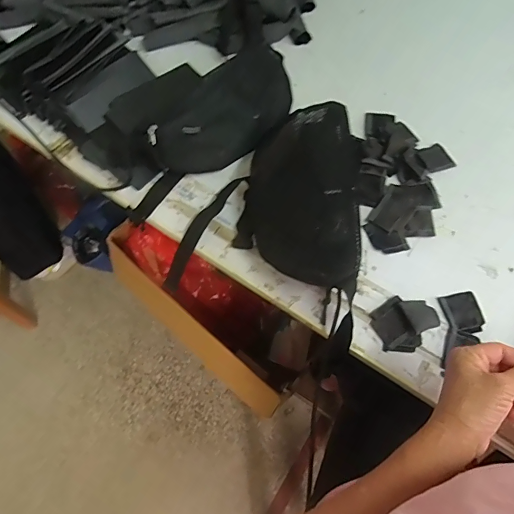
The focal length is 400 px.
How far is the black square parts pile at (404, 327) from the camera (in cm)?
49.7
